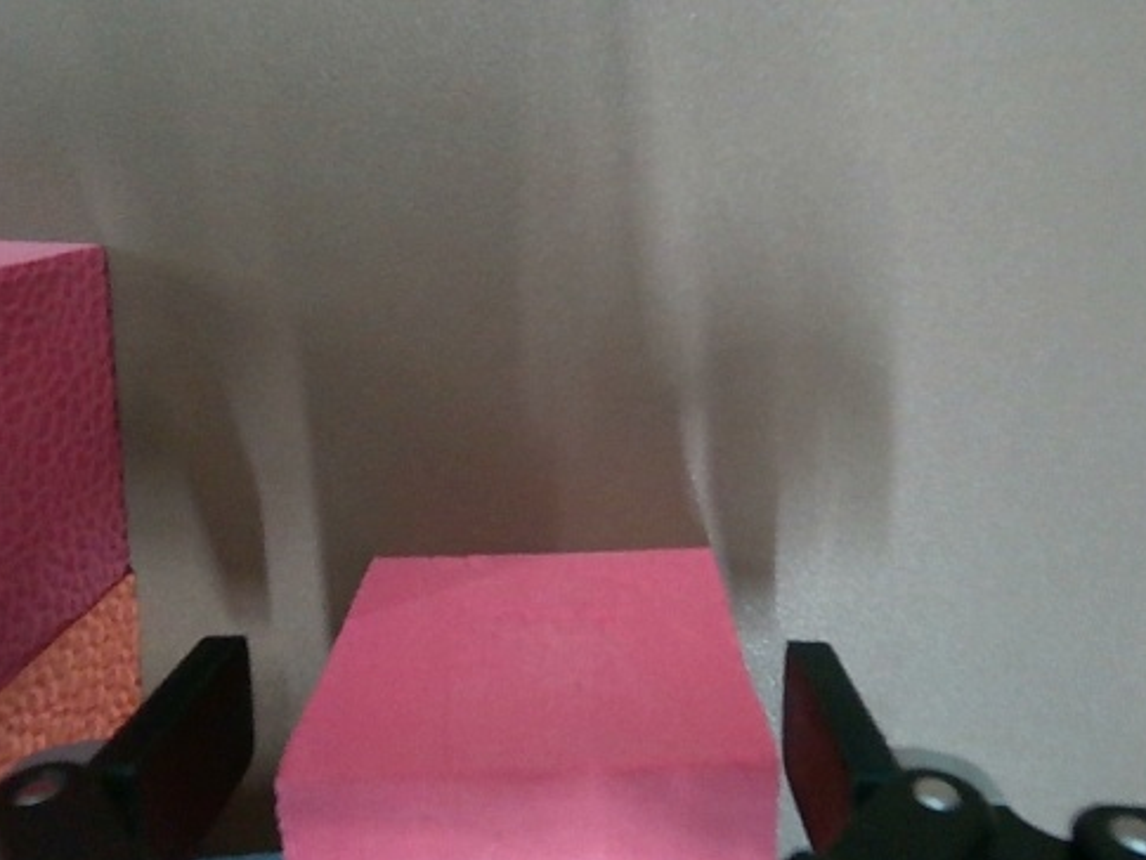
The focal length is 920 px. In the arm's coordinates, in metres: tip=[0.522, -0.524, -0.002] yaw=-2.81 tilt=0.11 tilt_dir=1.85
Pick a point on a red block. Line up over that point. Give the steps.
Red block: at (532, 719)
Going straight down, the gripper lands at: (519, 679)
Gap right in the picture ≈ 0.006 m
Gap up in the picture ≈ 0.023 m (measured parallel to the ground, though from here the point appears below the landing spot)
Picture right, in the arm's axes = (cos(yaw), sin(yaw)) = (cos(-2.81), sin(-2.81)) = (-0.946, -0.326)
Picture up, in the arm's axes = (-sin(yaw), cos(yaw)) = (0.326, -0.946)
Move = gap right · picture right + gap up · picture up = 0.006 · (-0.946, -0.326) + 0.023 · (0.326, -0.946) = (0.002, -0.024) m
New position = tip + move = (0.522, -0.524) + (0.002, -0.024) = (0.524, -0.548) m
Distance to move = √(0.002² + (-0.024)²) = 0.024 m
Lined up before the move (within 0.02 m)? 0.024 ≥ 0.02, so no
